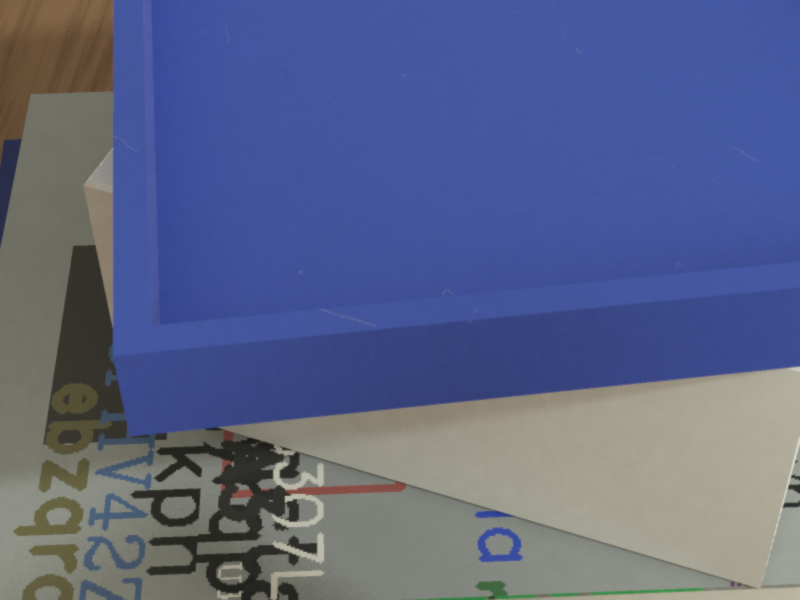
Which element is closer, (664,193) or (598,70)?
(664,193)

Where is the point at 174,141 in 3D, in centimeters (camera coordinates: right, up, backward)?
(-3.8, 2.6, -26.7)

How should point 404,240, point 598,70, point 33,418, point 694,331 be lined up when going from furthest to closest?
point 33,418, point 598,70, point 404,240, point 694,331

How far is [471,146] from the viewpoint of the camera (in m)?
0.265

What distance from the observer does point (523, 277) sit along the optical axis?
0.800 ft

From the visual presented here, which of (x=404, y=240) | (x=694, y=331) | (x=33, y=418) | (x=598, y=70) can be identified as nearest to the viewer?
(x=694, y=331)

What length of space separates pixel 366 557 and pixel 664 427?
6.0cm

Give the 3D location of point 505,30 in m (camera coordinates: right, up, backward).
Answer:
(0.019, 0.048, -0.288)

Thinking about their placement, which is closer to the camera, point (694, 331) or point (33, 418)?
point (694, 331)

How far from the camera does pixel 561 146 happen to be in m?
0.265

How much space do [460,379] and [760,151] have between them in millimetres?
72

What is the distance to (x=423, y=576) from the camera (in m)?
0.277

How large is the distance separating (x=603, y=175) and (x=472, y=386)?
0.166 ft

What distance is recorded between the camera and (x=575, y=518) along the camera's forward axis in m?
0.279

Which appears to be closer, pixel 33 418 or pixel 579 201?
pixel 579 201

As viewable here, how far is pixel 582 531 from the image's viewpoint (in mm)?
281

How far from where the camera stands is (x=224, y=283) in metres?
0.244

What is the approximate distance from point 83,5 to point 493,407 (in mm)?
269

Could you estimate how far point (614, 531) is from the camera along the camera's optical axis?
0.277 m

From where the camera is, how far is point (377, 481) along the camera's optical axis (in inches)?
11.48

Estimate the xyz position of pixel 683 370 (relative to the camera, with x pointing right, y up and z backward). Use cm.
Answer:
(4.1, -1.0, -23.2)

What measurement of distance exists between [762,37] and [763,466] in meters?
0.081

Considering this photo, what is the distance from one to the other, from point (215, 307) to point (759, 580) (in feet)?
0.344
